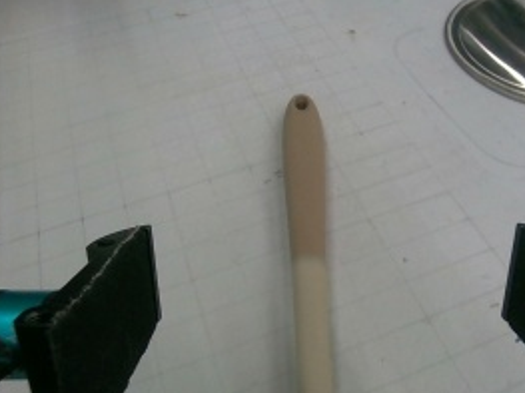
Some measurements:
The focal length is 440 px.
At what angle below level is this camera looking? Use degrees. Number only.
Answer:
51
